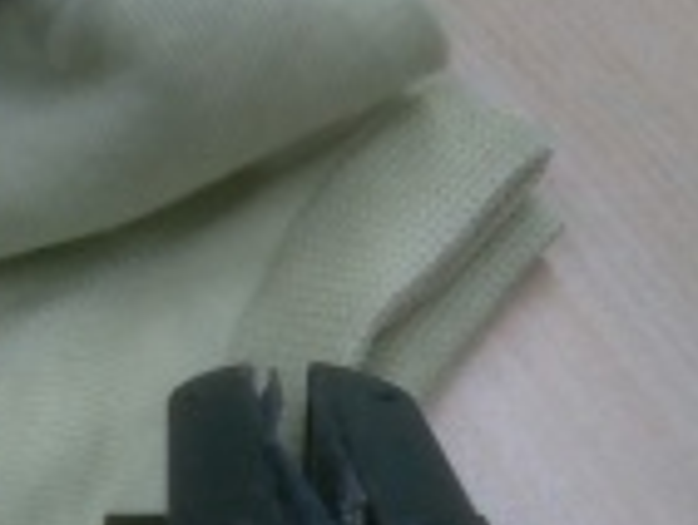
The range from the camera to the surface at (685, 141) is 0.156 m.
The real-world distance between the surface at (631, 264) and the surface at (537, 314) is approximately 0.014 m.
As for the surface at (636, 101) and the surface at (398, 309), the farther away is the surface at (636, 101).
Relative to the camera, the surface at (76, 66) sits at a depth of 0.107 m.
The distance between the lens and the surface at (537, 314) is 0.141 m.
